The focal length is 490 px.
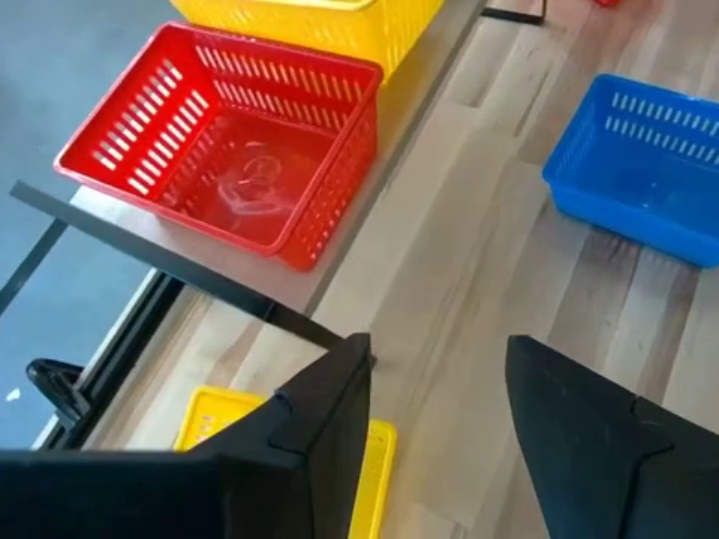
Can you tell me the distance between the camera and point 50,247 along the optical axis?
1.61m

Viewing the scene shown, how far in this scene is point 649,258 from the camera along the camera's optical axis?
368 mm

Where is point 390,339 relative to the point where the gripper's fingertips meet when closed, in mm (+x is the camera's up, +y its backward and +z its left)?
(-37, -291, -6)

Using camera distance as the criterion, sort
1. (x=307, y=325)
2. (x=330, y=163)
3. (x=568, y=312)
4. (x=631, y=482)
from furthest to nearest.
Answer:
(x=568, y=312), (x=307, y=325), (x=330, y=163), (x=631, y=482)

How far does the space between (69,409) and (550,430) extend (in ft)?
1.46

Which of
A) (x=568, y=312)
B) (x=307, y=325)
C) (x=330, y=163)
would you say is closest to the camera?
(x=330, y=163)

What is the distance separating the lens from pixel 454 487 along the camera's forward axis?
1.119 ft

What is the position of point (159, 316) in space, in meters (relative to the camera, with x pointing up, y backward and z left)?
(-0.044, -0.464, 0.183)

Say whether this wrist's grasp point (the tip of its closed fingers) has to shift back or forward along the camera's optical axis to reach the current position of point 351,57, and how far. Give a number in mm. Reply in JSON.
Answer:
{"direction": "forward", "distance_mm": 160}

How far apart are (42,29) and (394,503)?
8.261 feet

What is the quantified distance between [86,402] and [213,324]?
0.12 meters

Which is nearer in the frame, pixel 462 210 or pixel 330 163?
pixel 330 163

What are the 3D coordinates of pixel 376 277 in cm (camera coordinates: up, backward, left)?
(-0.7, -42.5, -1.6)

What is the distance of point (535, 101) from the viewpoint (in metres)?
0.46

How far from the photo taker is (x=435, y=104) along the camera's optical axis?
48.5 cm

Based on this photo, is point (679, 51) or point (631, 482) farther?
point (679, 51)

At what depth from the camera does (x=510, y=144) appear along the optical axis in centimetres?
44.4

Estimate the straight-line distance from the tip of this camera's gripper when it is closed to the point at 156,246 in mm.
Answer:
204

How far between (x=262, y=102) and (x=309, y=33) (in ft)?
0.19

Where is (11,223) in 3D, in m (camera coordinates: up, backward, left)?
(0.151, -1.702, 1.145)

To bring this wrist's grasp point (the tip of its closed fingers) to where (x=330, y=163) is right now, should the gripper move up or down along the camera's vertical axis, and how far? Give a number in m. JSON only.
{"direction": "up", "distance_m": 0.072}

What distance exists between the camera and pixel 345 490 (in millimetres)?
78

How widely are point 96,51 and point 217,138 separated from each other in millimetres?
2034

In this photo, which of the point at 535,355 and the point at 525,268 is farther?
the point at 525,268

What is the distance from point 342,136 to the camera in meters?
0.25

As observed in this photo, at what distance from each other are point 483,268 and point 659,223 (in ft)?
0.45

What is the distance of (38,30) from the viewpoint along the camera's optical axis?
213.7 centimetres
